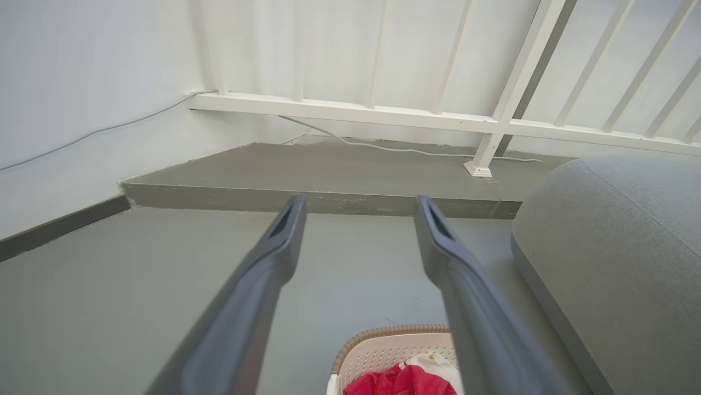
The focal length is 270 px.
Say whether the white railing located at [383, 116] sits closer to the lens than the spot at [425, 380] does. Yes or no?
No.

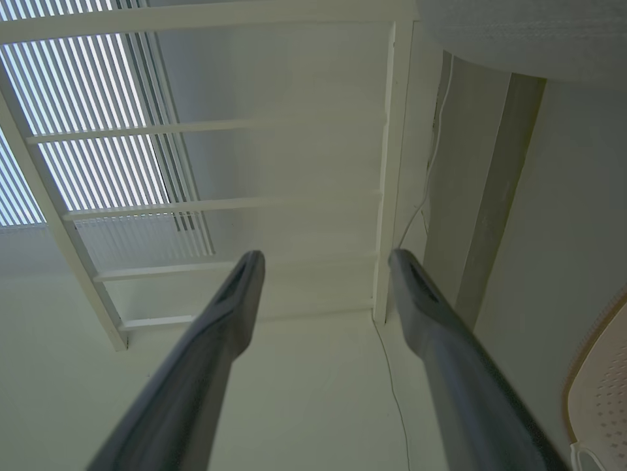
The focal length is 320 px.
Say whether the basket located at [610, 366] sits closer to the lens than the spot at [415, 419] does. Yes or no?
Yes.

